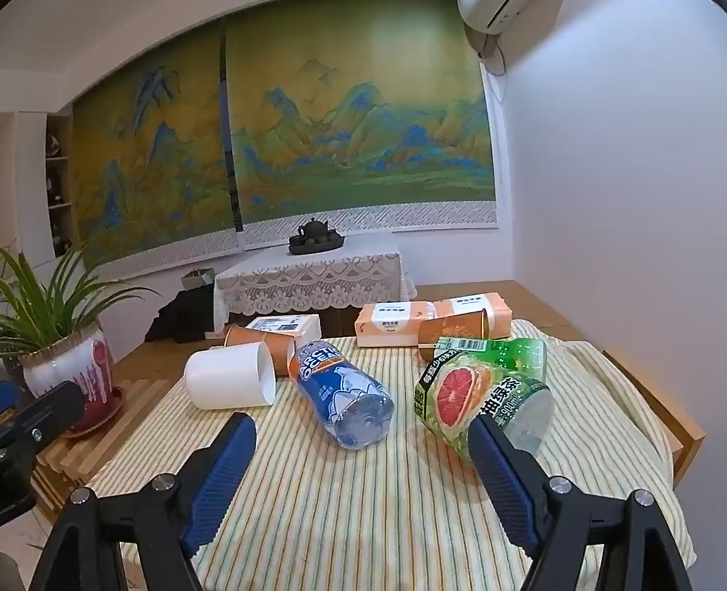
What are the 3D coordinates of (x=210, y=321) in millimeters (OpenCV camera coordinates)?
(-719, 109, 1400)

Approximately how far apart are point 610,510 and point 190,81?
2.368m

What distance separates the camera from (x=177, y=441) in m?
0.293

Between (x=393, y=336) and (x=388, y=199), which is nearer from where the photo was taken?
(x=393, y=336)

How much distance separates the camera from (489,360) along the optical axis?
29.8 centimetres

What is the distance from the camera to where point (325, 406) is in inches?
10.44

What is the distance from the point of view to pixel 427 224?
1.785m

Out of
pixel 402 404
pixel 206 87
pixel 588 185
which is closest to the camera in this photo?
pixel 402 404

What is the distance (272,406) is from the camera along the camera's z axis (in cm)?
35.5

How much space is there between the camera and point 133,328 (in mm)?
2043

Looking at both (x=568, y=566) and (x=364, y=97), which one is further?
(x=364, y=97)

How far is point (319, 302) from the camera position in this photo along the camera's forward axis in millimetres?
1187

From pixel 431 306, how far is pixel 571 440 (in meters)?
0.297

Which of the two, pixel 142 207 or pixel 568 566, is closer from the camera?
pixel 568 566

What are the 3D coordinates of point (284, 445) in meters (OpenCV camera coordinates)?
(-0.079, 0.147, 0.287)

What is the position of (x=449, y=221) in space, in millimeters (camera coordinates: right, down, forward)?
(487, -430, 1774)

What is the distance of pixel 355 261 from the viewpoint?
112.9 centimetres

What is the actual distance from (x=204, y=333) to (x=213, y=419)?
4.072ft

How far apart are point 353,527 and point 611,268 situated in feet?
3.745

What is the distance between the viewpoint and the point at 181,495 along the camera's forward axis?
58mm

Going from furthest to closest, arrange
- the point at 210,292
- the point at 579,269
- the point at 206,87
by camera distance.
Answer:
the point at 206,87
the point at 210,292
the point at 579,269

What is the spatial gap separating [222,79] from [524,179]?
184.3 cm

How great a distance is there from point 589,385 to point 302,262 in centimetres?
102.9
